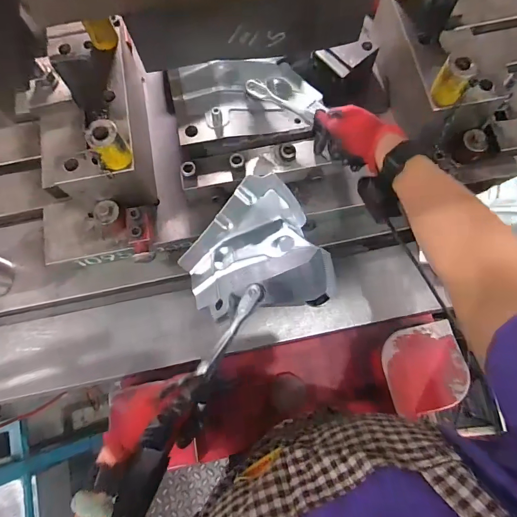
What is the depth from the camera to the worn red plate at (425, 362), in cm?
54.3
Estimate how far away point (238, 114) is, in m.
0.569
